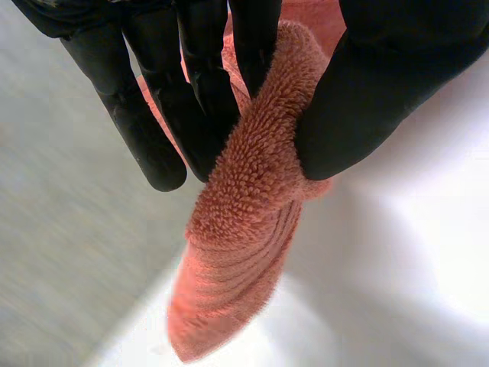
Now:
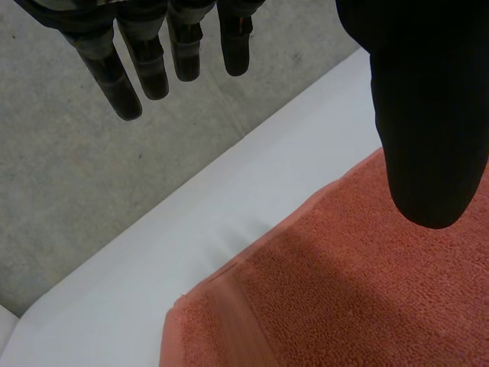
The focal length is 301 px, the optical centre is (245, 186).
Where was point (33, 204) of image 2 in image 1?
[61, 296]
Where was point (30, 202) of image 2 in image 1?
[58, 296]
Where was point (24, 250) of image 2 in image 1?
[60, 341]
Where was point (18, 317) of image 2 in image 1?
out of view
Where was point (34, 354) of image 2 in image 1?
out of view
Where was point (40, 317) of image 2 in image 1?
out of view
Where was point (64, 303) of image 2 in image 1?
out of view
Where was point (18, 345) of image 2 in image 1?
out of view
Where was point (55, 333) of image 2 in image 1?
out of view
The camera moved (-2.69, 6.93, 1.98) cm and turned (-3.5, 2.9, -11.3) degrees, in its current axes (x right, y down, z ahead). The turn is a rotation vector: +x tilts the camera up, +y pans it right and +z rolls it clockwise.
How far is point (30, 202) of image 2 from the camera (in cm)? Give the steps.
Same point in image 1: (58, 296)
Lens distortion: small
With the camera's turn undone = (58, 296) rotated by (3.5, -2.9, 11.3) degrees = (23, 239)
Disparity in y = 239 - 202 = 37 px
Pixels from centre = 239 - 186 = 53 px
Depth = (focal length * move down - pixels from centre * move ahead) / disparity = (301 * 6.93 - 53 * 1.98) / 37 = (2085.93 - 104.94) / 37 = 1980.99 / 37 = 53.5 cm
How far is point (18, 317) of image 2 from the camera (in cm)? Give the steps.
Same point in image 1: out of view, so can't triangulate
Estimated depth ~ 56.3 cm
